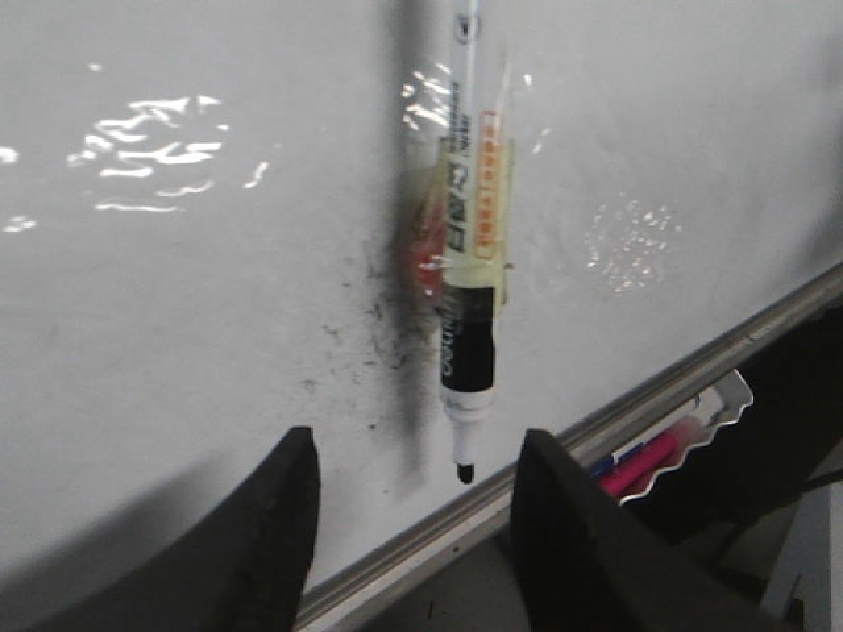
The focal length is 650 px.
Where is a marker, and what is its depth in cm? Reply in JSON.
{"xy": [478, 152], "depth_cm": 15.2}
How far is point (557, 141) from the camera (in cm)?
20.6
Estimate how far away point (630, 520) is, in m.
0.083
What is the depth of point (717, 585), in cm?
7.1
